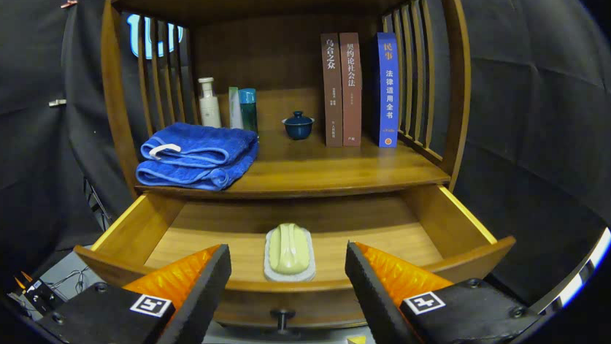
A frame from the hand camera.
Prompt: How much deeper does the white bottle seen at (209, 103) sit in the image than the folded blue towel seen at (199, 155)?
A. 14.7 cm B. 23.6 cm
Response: A.

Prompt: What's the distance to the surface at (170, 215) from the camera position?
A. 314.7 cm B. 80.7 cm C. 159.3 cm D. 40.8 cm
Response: D.

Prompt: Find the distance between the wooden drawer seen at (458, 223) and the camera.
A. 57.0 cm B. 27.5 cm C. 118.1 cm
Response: B.

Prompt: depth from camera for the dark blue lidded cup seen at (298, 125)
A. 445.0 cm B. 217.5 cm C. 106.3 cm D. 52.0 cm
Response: D.

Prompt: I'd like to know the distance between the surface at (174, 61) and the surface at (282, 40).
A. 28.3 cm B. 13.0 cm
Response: A.

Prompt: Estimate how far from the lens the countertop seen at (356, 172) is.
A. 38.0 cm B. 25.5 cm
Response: A.

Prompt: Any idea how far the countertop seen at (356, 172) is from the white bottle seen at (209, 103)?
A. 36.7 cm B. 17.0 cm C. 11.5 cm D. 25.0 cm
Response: A.

